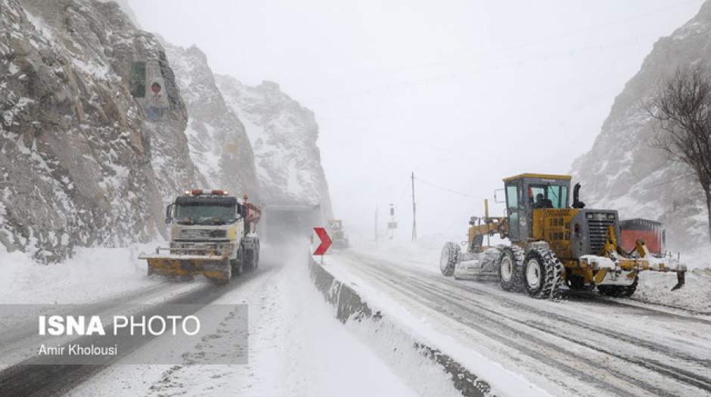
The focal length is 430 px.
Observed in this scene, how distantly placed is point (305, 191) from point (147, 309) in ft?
219

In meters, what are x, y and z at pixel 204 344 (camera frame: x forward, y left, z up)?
(5.62, 1.98, -1.92)

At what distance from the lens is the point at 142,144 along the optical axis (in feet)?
76.2

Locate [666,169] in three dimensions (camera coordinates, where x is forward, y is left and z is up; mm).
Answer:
(44875, -32627, 3092)

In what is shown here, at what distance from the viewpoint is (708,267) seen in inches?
512

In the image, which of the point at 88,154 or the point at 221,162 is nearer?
the point at 88,154

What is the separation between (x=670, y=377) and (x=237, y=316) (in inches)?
243

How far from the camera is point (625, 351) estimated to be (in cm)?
514

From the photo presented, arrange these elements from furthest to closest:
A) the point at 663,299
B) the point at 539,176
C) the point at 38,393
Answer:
the point at 539,176, the point at 663,299, the point at 38,393

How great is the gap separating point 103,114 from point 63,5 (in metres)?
6.89

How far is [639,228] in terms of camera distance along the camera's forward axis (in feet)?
37.9

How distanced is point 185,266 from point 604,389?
11508mm

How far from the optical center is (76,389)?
13.1 ft

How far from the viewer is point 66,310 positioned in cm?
759

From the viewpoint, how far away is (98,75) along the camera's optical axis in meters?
20.2

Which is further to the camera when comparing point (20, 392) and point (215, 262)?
point (215, 262)

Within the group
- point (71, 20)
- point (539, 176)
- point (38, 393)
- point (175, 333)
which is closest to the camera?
point (38, 393)

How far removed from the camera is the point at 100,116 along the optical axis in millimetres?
18984

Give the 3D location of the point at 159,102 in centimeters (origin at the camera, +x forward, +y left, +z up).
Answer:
(2977, 1365, 668)

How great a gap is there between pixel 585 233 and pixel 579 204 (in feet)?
3.97

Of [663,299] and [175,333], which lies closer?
[175,333]

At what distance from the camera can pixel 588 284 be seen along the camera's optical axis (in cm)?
1054

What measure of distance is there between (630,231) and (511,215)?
10.1 feet
